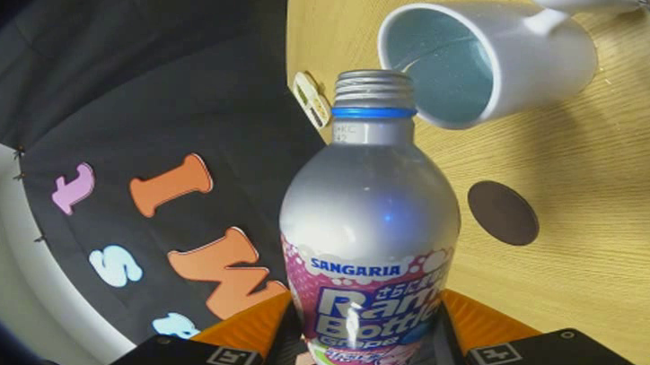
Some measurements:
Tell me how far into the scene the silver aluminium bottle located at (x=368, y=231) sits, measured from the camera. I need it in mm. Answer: 78 mm
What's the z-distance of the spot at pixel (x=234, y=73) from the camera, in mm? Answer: 691 mm
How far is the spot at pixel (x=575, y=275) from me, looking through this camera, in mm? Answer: 148 mm
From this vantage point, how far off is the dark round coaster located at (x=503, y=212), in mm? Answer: 209 mm
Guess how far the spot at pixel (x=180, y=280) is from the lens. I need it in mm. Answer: 706 mm
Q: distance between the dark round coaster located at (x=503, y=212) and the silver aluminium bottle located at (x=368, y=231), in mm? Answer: 187 mm
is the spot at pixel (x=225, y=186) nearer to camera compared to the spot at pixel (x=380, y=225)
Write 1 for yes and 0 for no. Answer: 0
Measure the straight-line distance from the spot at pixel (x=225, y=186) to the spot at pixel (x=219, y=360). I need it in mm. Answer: 683 mm
